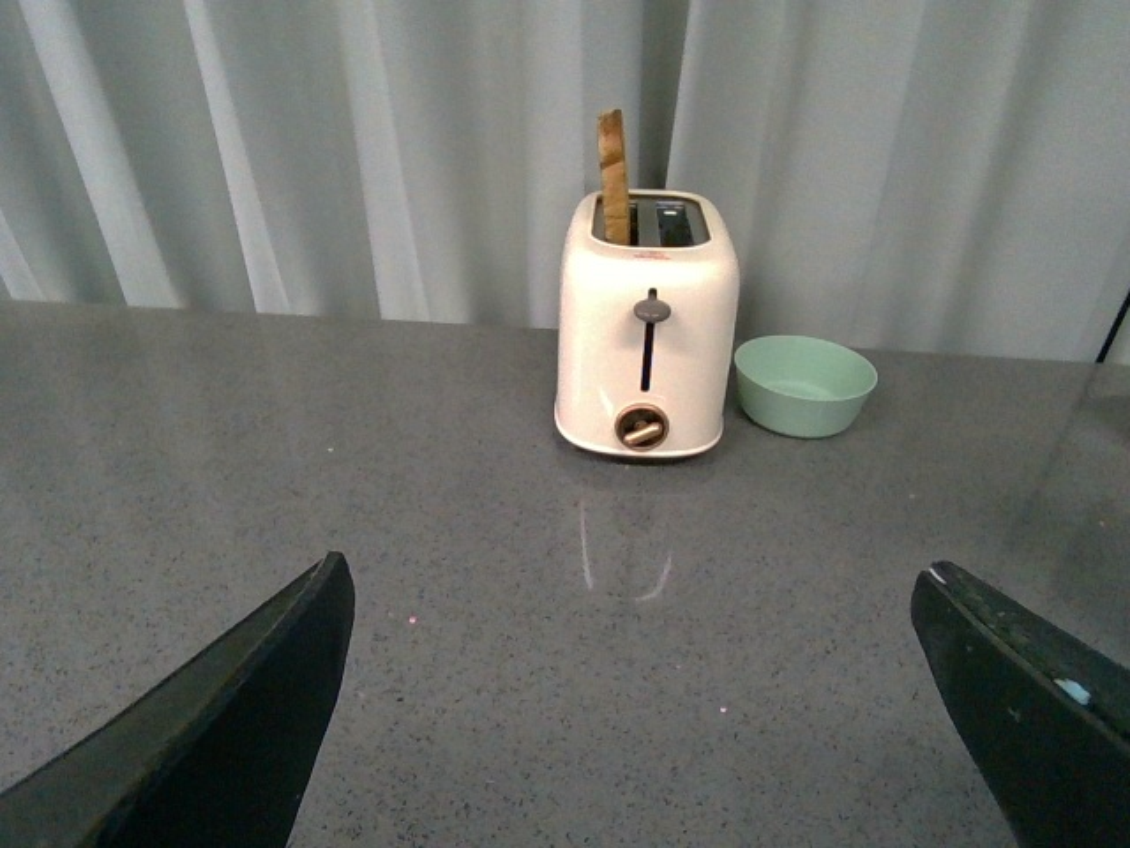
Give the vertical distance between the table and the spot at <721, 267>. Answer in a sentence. The spot at <721, 267> is 16.1 cm above the table.
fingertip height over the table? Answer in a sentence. The tool tip's height over the table is 24.2 cm.
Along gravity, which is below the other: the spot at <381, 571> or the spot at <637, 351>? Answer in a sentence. Of the spot at <381, 571> and the spot at <637, 351>, the spot at <381, 571> is lower.
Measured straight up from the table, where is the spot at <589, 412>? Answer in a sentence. The spot at <589, 412> is 5.1 cm above the table.
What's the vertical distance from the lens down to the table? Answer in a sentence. The lens's height over the table is 31.3 cm.
